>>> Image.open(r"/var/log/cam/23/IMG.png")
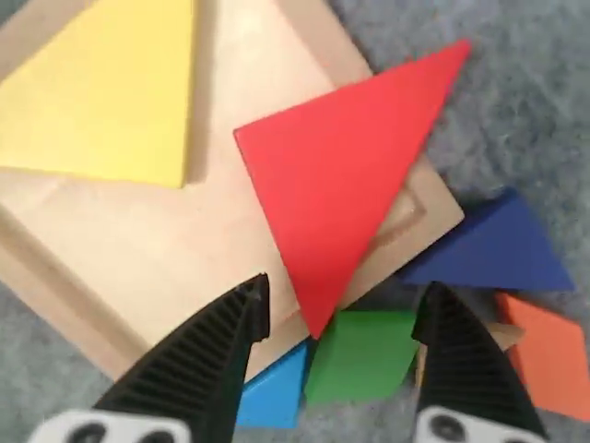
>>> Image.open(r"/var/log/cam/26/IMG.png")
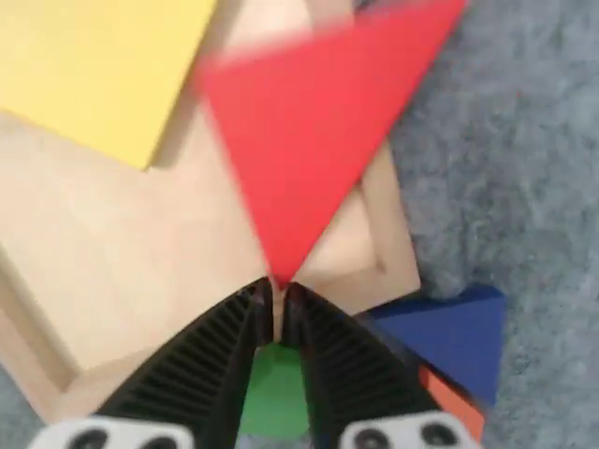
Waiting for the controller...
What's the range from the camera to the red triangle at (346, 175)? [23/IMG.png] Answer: Close to 12.9 cm.
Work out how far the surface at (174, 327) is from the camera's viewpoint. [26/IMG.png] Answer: 13.9 cm, roughly.
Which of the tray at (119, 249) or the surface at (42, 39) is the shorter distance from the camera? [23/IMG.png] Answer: It's the surface at (42, 39).
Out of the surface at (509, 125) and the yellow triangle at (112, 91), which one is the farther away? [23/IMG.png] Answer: The surface at (509, 125) is further away.
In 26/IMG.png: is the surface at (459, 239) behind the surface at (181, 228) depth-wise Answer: yes
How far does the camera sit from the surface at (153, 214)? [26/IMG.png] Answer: Its depth is about 12.8 cm.
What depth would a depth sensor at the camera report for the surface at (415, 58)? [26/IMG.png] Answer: It's 12.1 cm away.
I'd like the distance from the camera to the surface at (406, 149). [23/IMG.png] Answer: Looks like 13.0 cm.
